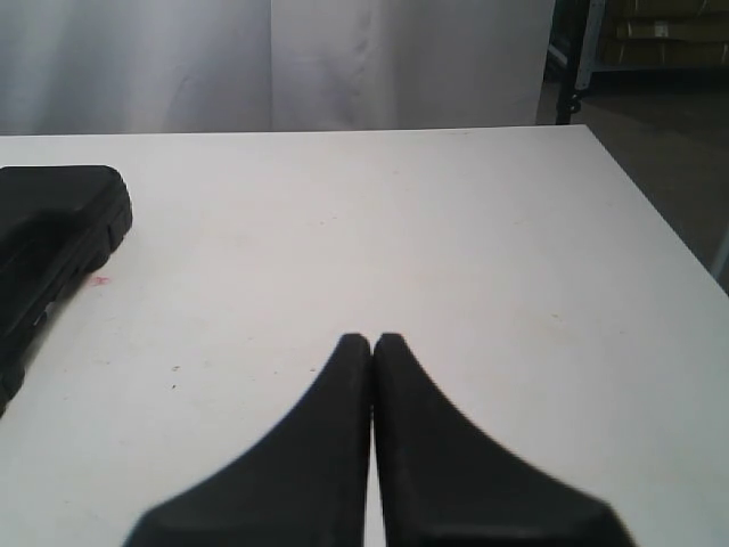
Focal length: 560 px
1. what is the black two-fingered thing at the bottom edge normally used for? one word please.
gripping
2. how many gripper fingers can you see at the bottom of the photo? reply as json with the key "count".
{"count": 2}
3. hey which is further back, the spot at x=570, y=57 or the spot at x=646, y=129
The spot at x=646, y=129.
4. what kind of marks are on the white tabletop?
it has a few small dark specks and a faint reddish smudge near the left side.
